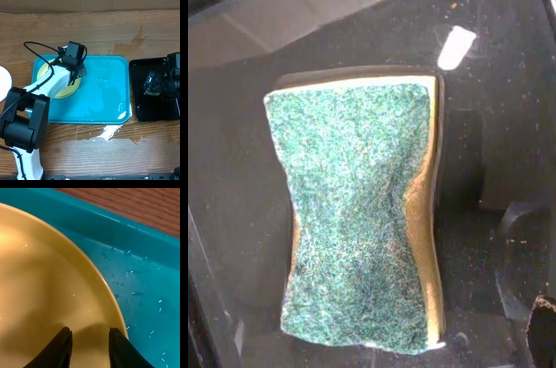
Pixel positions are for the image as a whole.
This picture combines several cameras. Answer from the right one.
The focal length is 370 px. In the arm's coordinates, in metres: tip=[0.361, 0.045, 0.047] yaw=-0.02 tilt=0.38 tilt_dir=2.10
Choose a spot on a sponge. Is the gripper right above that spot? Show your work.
Sponge: pixel (354, 205)
Going straight down, the gripper lands at: (367, 277)
Error right in the picture ≈ -0.004 m
Error up in the picture ≈ 0.024 m
Picture right, in the arm's axes = (cos(yaw), sin(yaw)) = (cos(-0.02), sin(-0.02)) = (1.000, -0.020)
Picture up, in the arm's axes = (-sin(yaw), cos(yaw)) = (0.020, 1.000)
Move = error right × picture right + error up × picture up = -0.004 × (1.000, -0.020) + 0.024 × (0.020, 1.000) = (-0.004, 0.024) m
Goal = tip + move = (0.361, 0.045) + (-0.004, 0.024) = (0.357, 0.069) m
Length of the move = √((-0.004)² + 0.024²) = 0.024 m
Lined up (within 0.02 m)? 0.024 ≥ 0.02, so no
